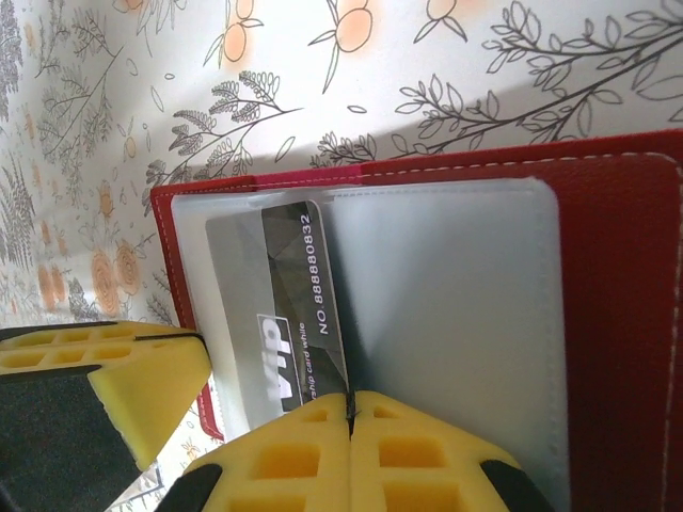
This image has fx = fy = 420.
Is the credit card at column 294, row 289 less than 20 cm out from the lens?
Yes.

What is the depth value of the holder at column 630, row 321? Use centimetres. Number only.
6.1

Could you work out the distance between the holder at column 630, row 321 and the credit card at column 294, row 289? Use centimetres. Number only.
6.5

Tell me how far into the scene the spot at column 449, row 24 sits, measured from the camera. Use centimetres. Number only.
8.1

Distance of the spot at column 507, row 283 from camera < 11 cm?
Yes.

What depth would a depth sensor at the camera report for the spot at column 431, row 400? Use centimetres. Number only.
7.9

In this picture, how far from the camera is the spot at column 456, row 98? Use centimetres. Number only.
8.3

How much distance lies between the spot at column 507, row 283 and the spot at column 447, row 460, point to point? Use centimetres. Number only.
2.9

